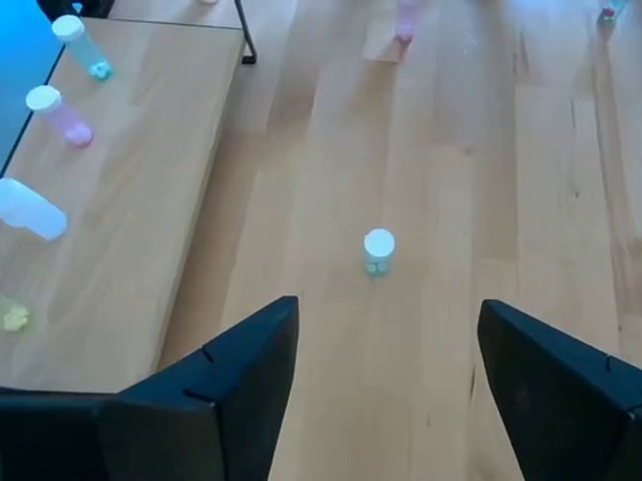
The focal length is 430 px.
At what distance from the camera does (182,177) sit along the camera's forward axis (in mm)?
431

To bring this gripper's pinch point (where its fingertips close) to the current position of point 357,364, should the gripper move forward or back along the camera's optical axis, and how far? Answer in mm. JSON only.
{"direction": "forward", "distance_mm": 288}

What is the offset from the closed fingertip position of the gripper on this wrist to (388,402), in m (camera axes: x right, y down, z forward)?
(0.043, 0.125, 0.273)

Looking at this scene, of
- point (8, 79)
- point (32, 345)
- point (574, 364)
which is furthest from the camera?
point (8, 79)

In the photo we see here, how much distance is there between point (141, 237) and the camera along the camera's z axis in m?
0.409

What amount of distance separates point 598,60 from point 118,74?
1.864ft

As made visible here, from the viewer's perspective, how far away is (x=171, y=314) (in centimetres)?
42.7

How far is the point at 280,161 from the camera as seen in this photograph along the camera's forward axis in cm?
48.6

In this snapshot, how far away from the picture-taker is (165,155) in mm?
441

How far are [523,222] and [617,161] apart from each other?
0.140 metres

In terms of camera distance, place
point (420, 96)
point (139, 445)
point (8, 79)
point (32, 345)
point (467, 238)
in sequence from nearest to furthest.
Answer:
point (139, 445) < point (32, 345) < point (467, 238) < point (420, 96) < point (8, 79)

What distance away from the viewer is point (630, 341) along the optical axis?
385 mm

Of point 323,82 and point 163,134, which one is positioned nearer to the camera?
point 163,134

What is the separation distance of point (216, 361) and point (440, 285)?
14.70 inches

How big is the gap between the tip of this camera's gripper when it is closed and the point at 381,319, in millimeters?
310

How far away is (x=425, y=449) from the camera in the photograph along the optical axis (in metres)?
0.365

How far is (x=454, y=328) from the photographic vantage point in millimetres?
403

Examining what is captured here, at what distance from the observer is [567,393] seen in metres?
0.065

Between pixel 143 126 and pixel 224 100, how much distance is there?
8.5 centimetres

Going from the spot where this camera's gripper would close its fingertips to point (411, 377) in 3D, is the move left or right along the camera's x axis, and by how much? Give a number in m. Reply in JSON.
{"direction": "right", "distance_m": 0.065}

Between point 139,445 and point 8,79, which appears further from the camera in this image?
point 8,79

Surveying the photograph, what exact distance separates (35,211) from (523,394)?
0.418 meters

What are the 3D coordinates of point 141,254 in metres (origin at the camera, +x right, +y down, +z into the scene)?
(-0.162, 0.013, 0.403)

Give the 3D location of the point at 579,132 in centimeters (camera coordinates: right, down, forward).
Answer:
(29.8, -12.4, 47.6)

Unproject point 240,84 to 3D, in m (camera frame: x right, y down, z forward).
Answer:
(-0.097, -0.188, 0.531)

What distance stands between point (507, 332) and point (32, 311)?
420mm
